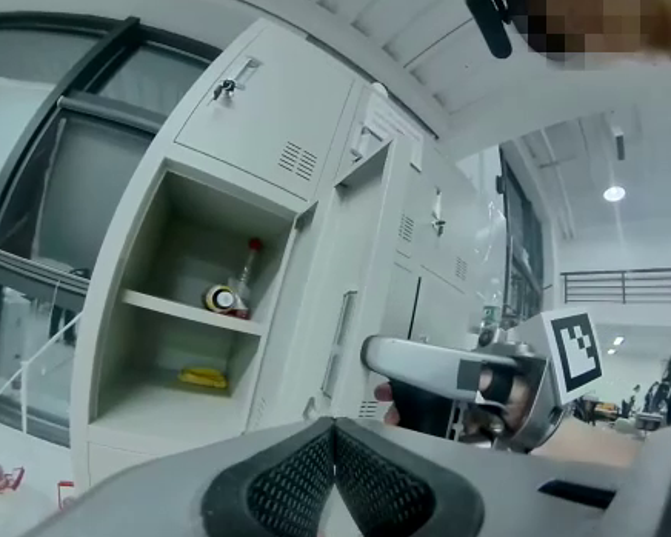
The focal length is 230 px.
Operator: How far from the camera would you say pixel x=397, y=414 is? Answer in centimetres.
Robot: 16.9 centimeters
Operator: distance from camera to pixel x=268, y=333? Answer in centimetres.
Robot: 35.7 centimeters
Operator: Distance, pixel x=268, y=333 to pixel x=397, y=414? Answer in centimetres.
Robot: 25.0 centimeters
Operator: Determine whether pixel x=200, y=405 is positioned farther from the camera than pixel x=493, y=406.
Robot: Yes
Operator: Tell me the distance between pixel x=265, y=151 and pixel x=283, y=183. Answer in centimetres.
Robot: 6.9 centimeters
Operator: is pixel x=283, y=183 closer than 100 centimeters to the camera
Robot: Yes
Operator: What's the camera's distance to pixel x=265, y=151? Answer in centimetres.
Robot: 39.7 centimeters
